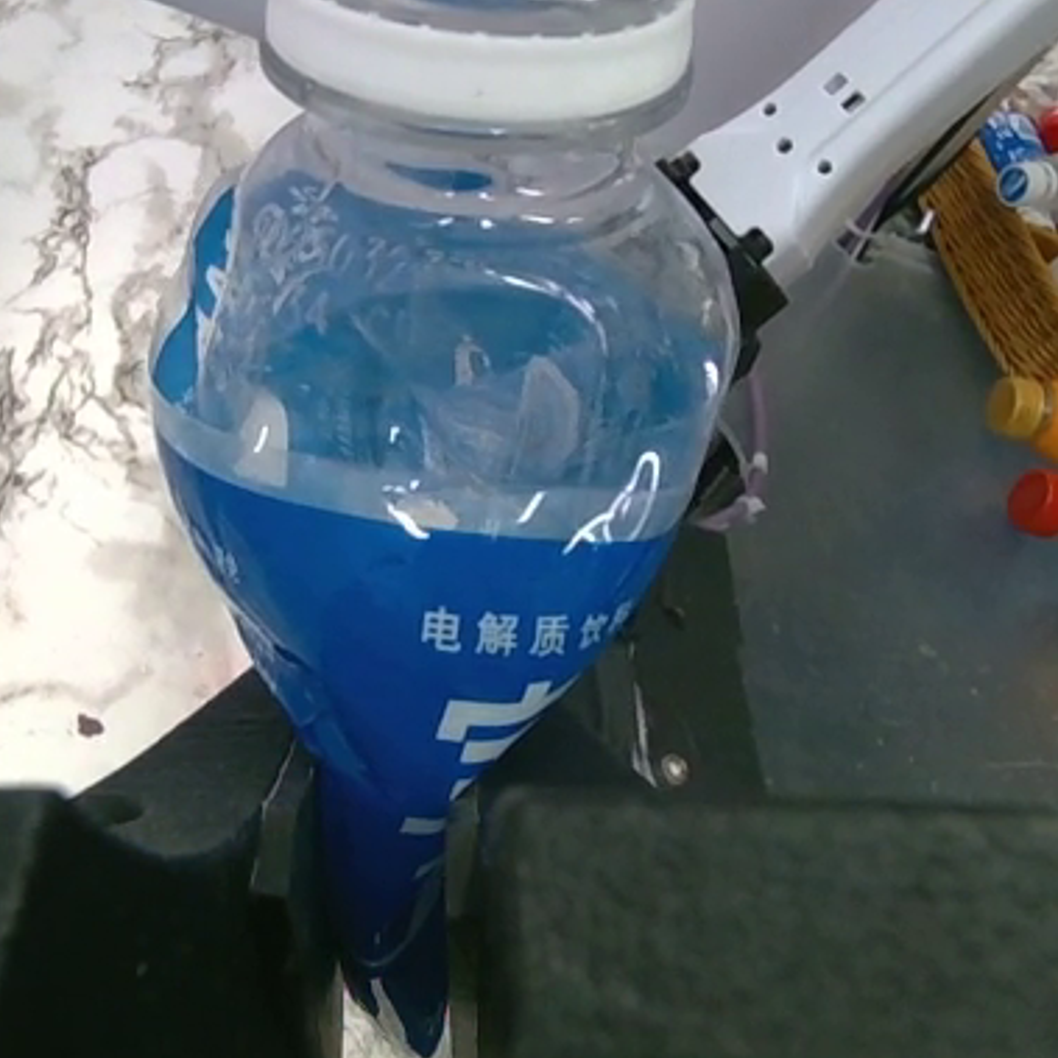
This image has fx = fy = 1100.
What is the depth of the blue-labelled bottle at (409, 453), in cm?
8.5
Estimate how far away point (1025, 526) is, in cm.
67.0
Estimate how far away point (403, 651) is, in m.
0.078
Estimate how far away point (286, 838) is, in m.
0.068
